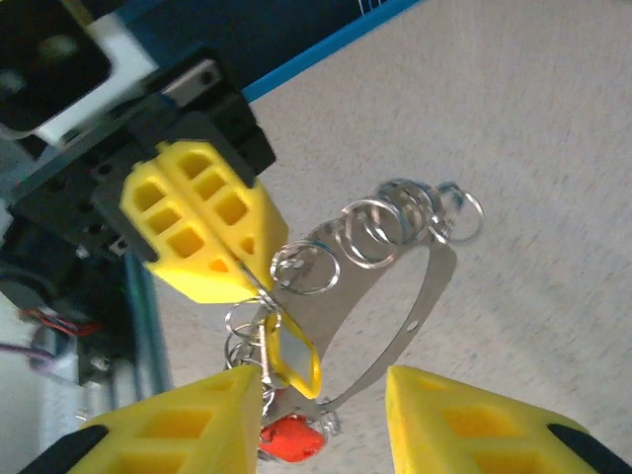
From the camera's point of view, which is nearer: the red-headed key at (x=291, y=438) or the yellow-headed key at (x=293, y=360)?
It's the yellow-headed key.
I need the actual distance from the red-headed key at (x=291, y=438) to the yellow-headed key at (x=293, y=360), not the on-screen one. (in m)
roughly 0.053 m
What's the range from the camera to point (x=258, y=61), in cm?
Somewhere near 68.6 cm.
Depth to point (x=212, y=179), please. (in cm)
14.3 cm.
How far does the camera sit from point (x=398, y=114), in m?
Around 0.506 m.
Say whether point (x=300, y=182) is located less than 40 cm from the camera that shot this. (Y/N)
N
